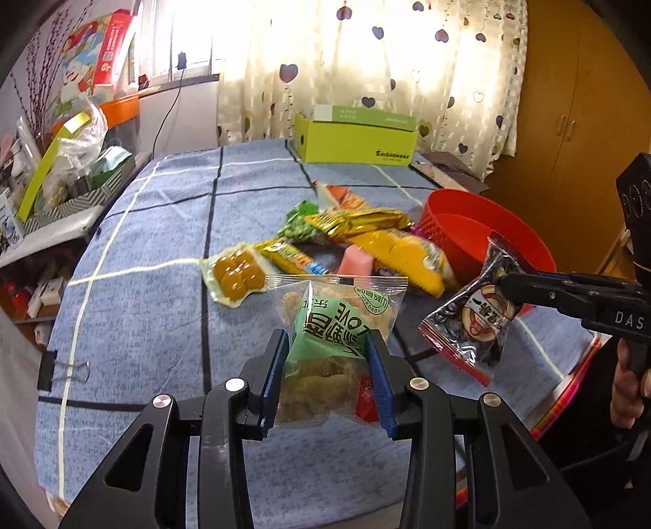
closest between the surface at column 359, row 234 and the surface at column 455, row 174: The surface at column 359, row 234
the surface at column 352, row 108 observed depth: 42.8 centimeters
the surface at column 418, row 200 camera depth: 40.6 centimeters
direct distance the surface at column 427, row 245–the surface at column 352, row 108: 37.3 centimeters
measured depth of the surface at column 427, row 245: 22.1 centimeters
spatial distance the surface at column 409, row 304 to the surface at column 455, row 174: 70.1 centimeters
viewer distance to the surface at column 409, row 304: 23.8 centimeters
